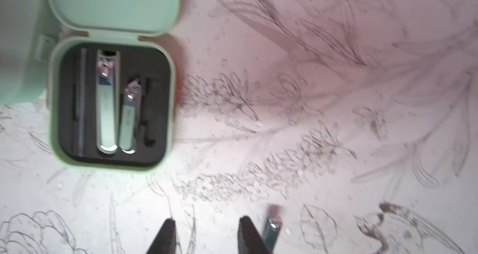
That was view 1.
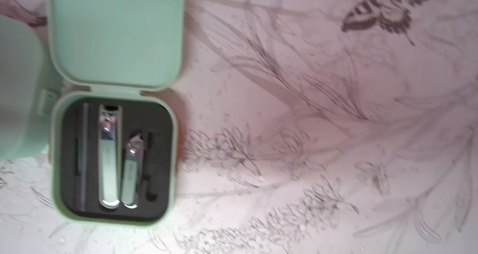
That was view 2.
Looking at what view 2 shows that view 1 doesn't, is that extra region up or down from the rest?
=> Up.
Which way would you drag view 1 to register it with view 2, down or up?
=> Down.
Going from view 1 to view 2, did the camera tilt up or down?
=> Up.
